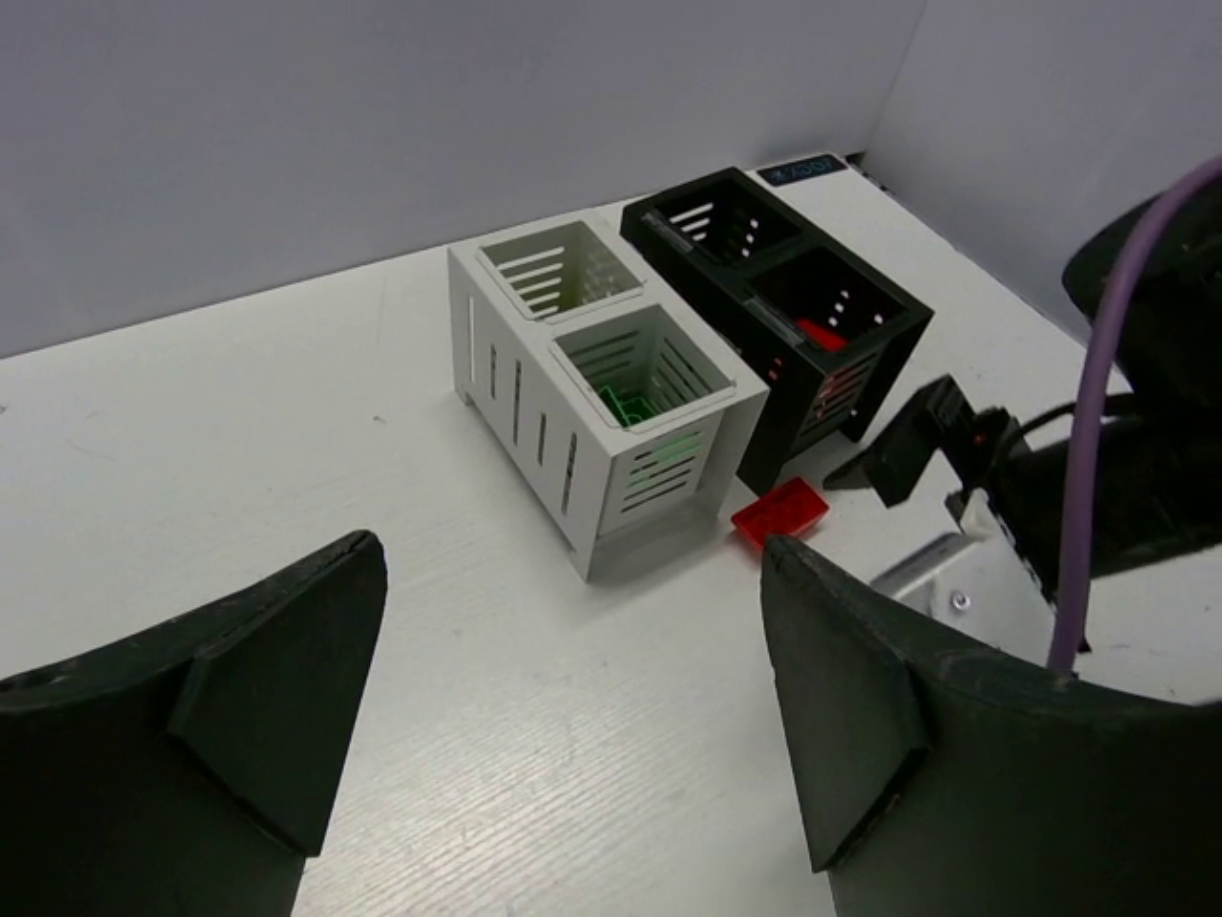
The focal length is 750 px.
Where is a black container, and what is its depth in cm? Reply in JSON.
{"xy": [816, 358], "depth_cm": 43.6}
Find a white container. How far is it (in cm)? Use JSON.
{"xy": [608, 325], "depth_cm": 44.2}
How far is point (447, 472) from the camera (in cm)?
51.9
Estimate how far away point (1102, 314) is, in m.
0.227
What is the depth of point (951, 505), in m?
0.287
